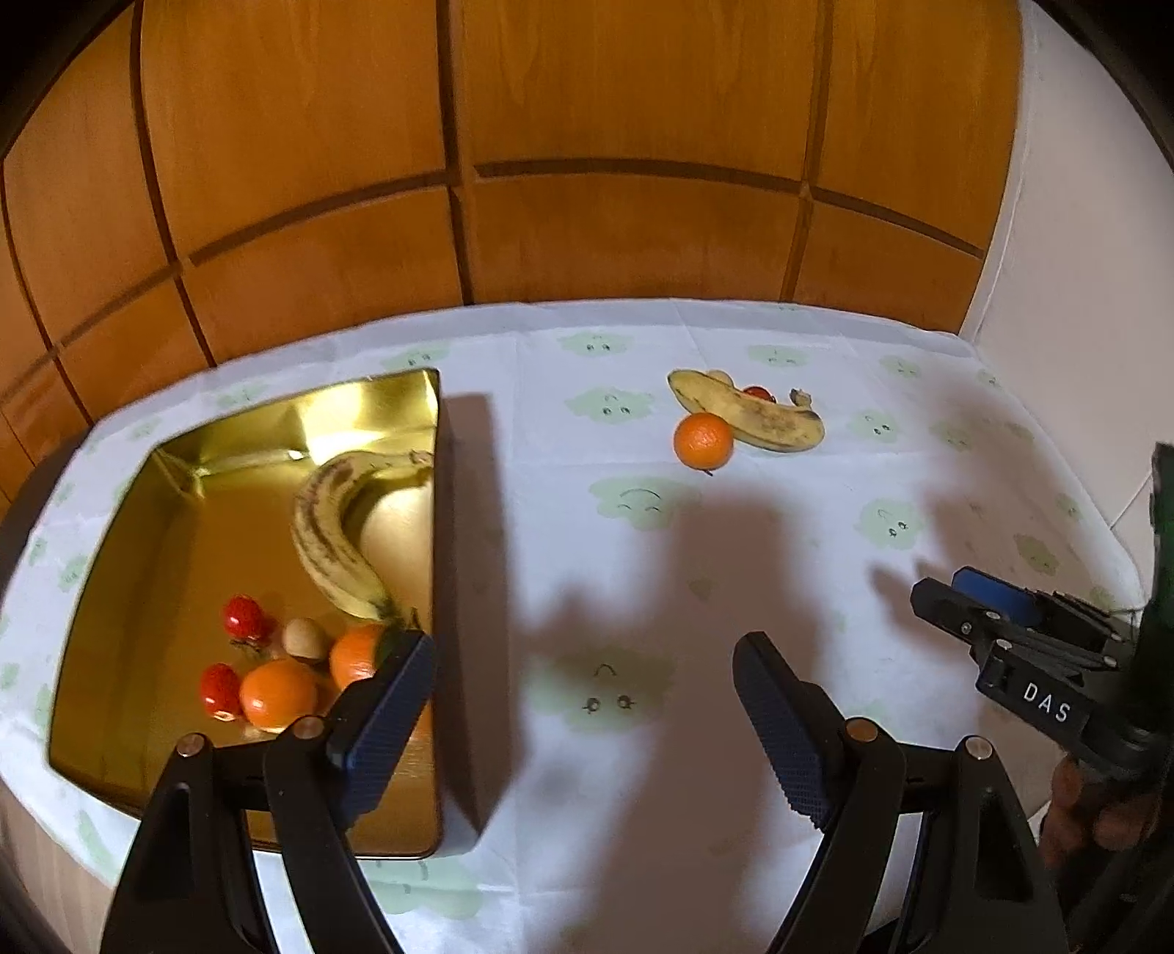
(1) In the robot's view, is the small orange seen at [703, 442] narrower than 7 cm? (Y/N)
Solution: Y.
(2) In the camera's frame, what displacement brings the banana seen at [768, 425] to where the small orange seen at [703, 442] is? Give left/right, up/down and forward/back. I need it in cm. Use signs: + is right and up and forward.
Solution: -5.5, -1.7, -2.0
